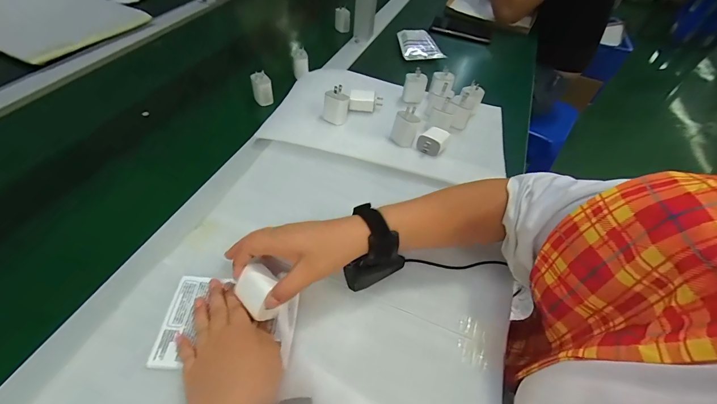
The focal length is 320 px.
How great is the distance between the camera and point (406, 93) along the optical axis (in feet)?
2.079

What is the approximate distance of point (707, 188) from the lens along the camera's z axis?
213 millimetres

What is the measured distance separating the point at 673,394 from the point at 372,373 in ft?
0.767

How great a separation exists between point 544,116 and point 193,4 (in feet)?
3.675

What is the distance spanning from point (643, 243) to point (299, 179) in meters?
0.396

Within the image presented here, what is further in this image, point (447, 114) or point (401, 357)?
point (447, 114)

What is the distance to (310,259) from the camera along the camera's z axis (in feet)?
1.050

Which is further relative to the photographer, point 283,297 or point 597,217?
point 283,297

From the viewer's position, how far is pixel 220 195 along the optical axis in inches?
19.31

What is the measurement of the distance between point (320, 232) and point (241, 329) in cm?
12.4

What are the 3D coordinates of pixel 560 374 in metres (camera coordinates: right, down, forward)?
(0.159, 0.135, 0.254)

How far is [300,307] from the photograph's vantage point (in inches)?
14.07

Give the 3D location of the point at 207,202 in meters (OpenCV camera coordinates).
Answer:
(-0.224, 0.000, 0.479)

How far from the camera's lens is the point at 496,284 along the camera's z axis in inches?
15.69

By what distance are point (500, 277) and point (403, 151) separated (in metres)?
0.242

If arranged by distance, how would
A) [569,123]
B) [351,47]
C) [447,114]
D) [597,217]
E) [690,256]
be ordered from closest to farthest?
[690,256]
[597,217]
[447,114]
[351,47]
[569,123]

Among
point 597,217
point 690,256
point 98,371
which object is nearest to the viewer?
point 690,256

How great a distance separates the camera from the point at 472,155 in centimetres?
53.8

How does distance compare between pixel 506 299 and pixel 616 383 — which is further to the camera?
pixel 506 299

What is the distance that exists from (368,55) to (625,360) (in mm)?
797

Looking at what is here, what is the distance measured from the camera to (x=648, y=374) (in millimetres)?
202

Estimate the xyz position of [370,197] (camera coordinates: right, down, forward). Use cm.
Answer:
(1.8, -0.6, 48.9)

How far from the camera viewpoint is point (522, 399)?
0.271 m
